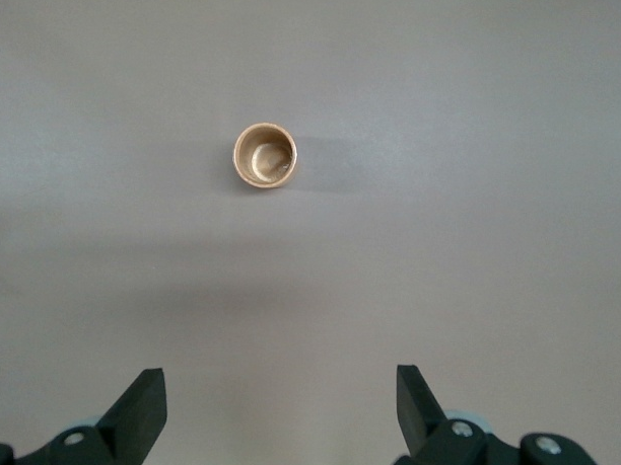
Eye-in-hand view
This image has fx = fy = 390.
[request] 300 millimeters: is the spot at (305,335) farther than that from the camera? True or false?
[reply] True.
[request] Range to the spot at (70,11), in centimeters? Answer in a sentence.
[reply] From the viewpoint of this photo, the spot at (70,11) is 58.9 centimeters away.
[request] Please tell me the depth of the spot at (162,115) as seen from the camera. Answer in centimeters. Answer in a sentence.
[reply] The spot at (162,115) lies at roughly 60.8 centimeters from the camera.
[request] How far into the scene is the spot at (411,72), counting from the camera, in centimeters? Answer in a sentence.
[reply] The distance between the lens and the spot at (411,72) is 60.0 centimeters.
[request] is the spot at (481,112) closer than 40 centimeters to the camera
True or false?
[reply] False.
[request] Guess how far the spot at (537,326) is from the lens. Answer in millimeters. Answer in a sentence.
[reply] The spot at (537,326) is at a depth of 651 millimeters.
